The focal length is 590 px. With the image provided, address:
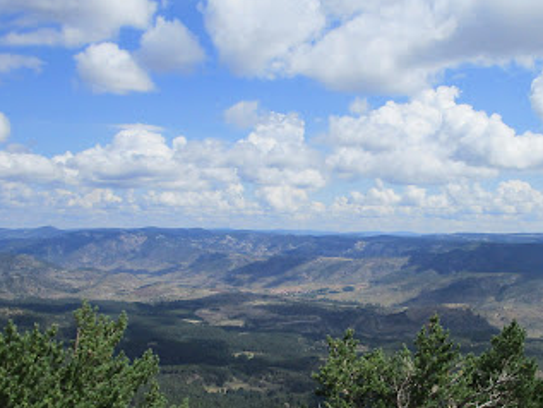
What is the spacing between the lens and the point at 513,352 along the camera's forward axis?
2641 centimetres

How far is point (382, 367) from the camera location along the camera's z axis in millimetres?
16335

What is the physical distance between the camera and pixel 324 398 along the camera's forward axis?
17801 mm

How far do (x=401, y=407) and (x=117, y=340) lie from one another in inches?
737

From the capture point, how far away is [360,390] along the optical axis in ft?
51.9

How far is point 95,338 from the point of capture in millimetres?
24882

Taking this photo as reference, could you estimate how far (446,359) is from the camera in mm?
17674

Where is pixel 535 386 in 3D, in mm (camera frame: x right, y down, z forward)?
(12715, 8830, 26359)

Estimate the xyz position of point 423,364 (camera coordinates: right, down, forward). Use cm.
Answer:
(478, 506, 1766)

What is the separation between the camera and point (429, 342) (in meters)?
18.2

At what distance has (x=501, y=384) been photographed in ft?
41.6

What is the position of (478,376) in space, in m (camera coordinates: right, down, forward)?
(9.50, 7.94, 25.46)

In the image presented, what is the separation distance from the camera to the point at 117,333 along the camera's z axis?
88.3 feet
